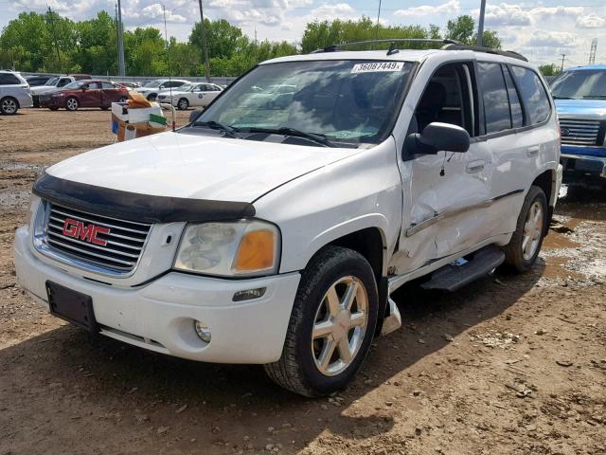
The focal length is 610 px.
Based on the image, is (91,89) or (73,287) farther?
(91,89)

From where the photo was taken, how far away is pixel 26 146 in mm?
13539

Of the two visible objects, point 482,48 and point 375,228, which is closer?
point 375,228

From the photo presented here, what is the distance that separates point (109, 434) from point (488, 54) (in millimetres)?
3833

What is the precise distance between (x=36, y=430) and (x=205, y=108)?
2.55 m

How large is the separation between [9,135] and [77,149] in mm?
3795

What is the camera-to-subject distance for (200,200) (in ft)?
8.91

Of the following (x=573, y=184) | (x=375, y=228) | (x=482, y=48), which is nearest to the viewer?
(x=375, y=228)

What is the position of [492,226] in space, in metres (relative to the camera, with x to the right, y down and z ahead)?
(1.46, -0.01, 4.69)

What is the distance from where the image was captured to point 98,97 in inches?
1126

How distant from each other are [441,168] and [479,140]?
0.65m

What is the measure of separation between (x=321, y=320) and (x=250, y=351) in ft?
1.62

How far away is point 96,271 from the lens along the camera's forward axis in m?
2.86

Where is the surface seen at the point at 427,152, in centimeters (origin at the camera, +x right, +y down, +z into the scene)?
(74, -44, 361)

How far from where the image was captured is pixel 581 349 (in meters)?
4.02

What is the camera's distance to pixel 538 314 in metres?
4.64

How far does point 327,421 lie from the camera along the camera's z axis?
9.90ft

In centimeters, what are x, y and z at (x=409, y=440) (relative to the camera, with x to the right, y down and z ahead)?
(51, 101, 291)

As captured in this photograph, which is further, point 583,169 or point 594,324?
point 583,169

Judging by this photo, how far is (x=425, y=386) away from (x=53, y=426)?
195 cm

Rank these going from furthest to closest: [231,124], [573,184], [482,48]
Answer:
[573,184] → [482,48] → [231,124]

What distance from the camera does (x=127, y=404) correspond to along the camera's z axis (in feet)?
10.2

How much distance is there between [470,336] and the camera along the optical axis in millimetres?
4172
